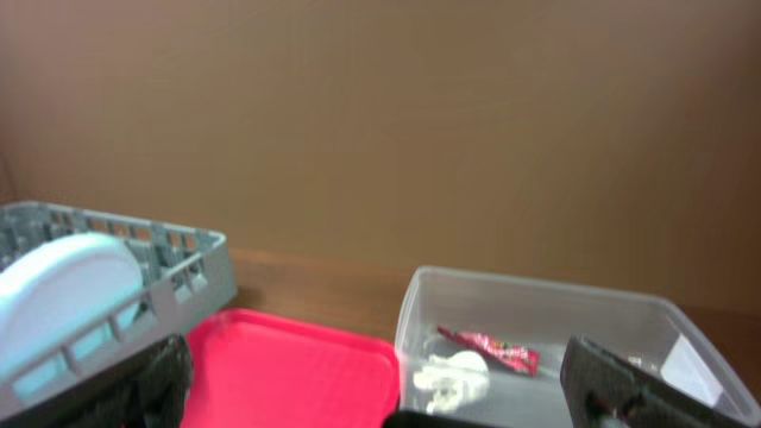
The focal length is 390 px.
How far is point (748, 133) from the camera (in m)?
0.520
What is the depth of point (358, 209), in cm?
70.3
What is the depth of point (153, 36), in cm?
66.9
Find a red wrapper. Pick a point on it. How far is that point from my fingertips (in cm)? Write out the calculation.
Where the fingertips would meet: at (376, 354), depth ≈ 9.5 cm
Red wrapper: at (519, 357), depth ≈ 48.5 cm
Forward = object depth − fingertip depth = 48.5 − 9.5 = 39.0 cm
Right of the fingertips ≈ 18.0 cm
Down from the fingertips ≈ 14.7 cm
Straight-line distance = √(forward² + right² + down²) = √(39.0² + 18.0² + 14.7²) = 45.4 cm
